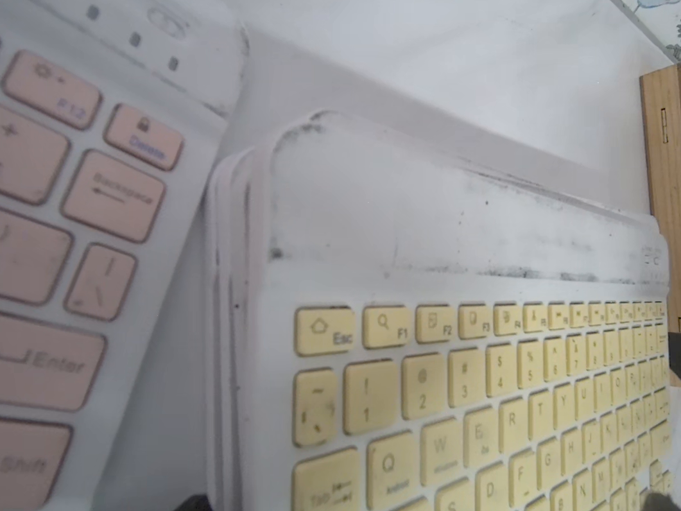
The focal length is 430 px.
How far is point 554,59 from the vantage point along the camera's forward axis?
23.1cm

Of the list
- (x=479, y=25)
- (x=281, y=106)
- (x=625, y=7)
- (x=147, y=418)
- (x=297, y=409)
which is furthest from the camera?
(x=625, y=7)

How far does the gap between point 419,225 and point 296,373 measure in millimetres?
43

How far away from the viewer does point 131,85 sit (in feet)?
0.357

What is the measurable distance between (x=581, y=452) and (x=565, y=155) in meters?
0.156

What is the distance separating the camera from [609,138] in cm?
27.0

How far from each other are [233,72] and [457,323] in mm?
85

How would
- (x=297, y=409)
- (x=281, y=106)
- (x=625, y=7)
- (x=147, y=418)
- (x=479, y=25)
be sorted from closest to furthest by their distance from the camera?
(x=297, y=409)
(x=147, y=418)
(x=281, y=106)
(x=479, y=25)
(x=625, y=7)

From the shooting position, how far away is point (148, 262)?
0.107 meters

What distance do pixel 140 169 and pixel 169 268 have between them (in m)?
0.021

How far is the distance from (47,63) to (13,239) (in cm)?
3.3

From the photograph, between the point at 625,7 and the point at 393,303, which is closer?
the point at 393,303

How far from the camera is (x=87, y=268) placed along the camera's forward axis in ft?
0.331

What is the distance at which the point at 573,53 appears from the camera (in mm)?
245

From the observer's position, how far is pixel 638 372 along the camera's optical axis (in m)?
0.175

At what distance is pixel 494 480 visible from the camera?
115 mm

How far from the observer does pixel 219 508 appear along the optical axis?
10.9 centimetres

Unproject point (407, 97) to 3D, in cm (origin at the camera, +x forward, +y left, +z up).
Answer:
(16.2, -2.6, 5.5)

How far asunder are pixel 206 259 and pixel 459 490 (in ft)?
0.279

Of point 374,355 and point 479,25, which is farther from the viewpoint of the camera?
point 479,25

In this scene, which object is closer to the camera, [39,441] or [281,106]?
[39,441]

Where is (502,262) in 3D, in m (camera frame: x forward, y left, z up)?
(0.121, -0.048, -0.002)

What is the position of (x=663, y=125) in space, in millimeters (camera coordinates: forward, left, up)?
(300, -254, 97)
